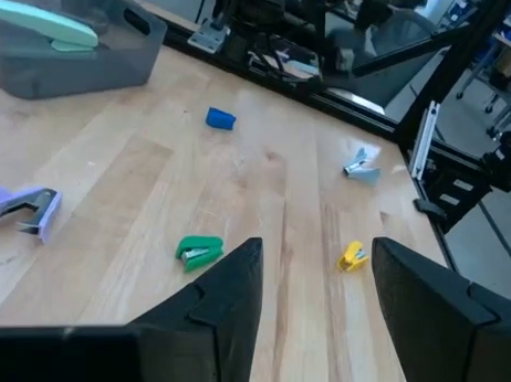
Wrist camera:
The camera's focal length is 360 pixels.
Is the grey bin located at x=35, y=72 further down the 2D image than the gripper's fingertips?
No.

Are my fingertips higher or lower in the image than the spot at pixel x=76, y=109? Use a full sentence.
The fingertips are lower in the image.

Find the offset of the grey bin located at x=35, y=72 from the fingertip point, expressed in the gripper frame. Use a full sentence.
The three-part move needed to put the fingertips on the grey bin located at x=35, y=72 is 26.3 cm left, 4.2 cm up and 28.1 cm forward.

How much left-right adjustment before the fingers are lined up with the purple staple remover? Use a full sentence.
The arm's lateral step to align the jaws with the purple staple remover is 20.1 cm left.

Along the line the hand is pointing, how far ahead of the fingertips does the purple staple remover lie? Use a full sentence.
To be level with the purple staple remover, the gripper must still advance 16.0 cm.

